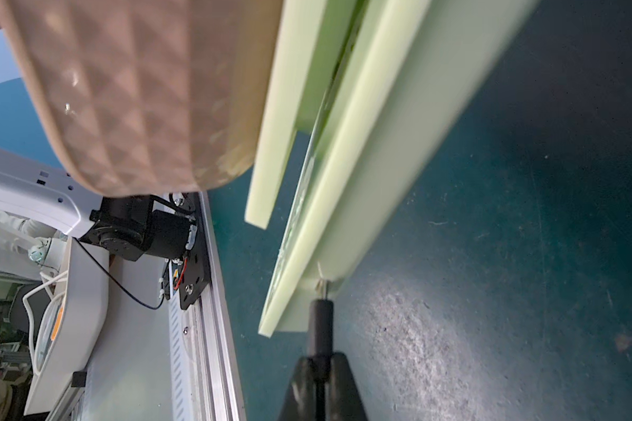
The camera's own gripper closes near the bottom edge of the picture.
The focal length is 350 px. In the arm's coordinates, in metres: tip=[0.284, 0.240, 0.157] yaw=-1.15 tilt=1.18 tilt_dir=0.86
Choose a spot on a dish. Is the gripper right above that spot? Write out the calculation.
Dish: at (135, 20)
Going straight down, the gripper lands at: (522, 394)
Error right in the image: about 0.034 m, after correcting for the viewing angle (in raw pixels, the point is left of the landing spot)
Error up in the image: about 0.041 m
Image right, in the arm's axes = (cos(yaw), sin(yaw)) = (cos(-1.15), sin(-1.15)) = (0.408, -0.913)
Image up, in the arm's axes = (-sin(yaw), cos(yaw)) = (0.913, 0.408)
Move = error right * image right + error up * image up = 0.034 * (0.408, -0.913) + 0.041 * (0.913, 0.408) = (0.051, -0.014) m
New position = tip + move = (0.284, 0.240) + (0.051, -0.014) = (0.335, 0.226) m
Length of the move = sqrt(0.051^2 + (-0.014)^2) = 0.053 m
Lined up (within 0.02 m)? 0.053 >= 0.02, so no
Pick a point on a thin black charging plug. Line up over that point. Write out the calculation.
Thin black charging plug: at (319, 326)
Going straight down, the gripper lands at: (522, 394)
Error right in the image: about 0.007 m, after correcting for the viewing angle (in raw pixels, the point is left of the landing spot)
Error up in the image: about 0.011 m
Image right, in the arm's axes = (cos(yaw), sin(yaw)) = (cos(-1.15), sin(-1.15)) = (0.408, -0.913)
Image up, in the arm's axes = (-sin(yaw), cos(yaw)) = (0.913, 0.408)
Move = error right * image right + error up * image up = 0.007 * (0.408, -0.913) + 0.011 * (0.913, 0.408) = (0.013, -0.002) m
New position = tip + move = (0.284, 0.240) + (0.013, -0.002) = (0.297, 0.238) m
Length of the move = sqrt(0.013^2 + (-0.002)^2) = 0.013 m
Already lined up (within 0.02 m)? 0.013 < 0.02, so yes
